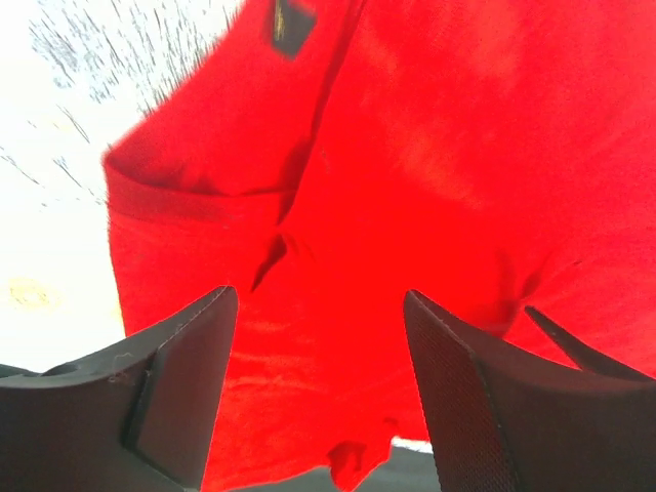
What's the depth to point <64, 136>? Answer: 14.8 cm.
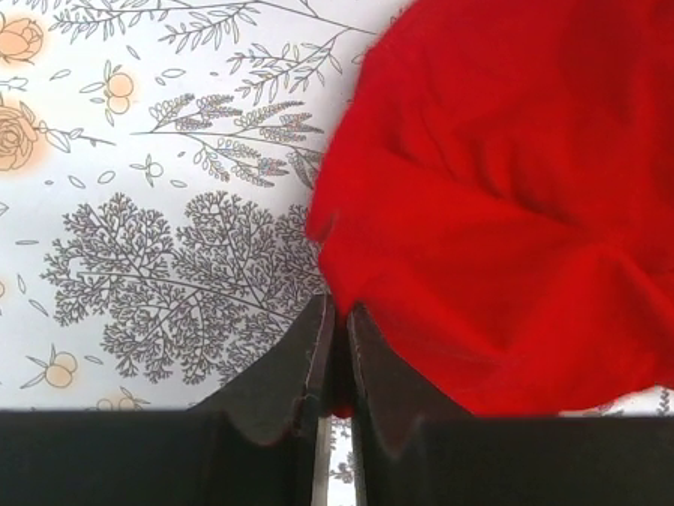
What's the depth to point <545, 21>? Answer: 24.6 cm.
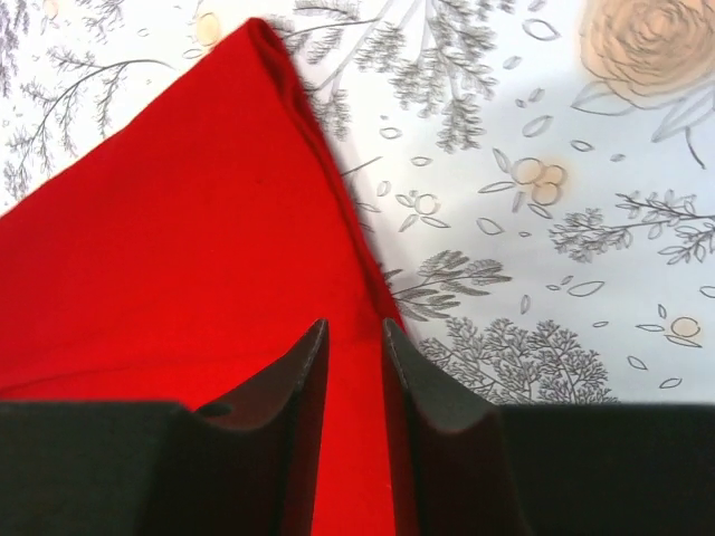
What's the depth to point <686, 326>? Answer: 14.1 cm.
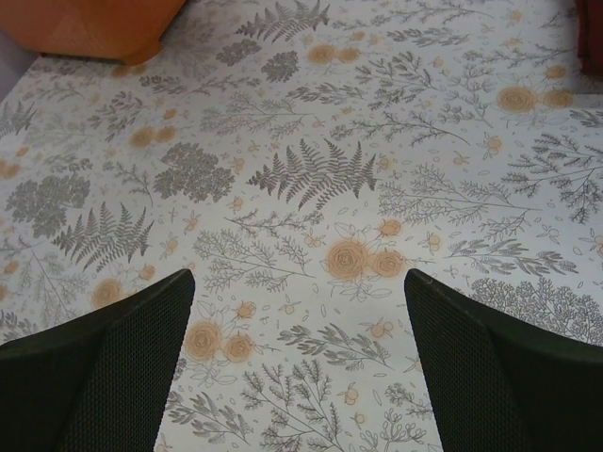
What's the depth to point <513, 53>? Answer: 43.9 cm.
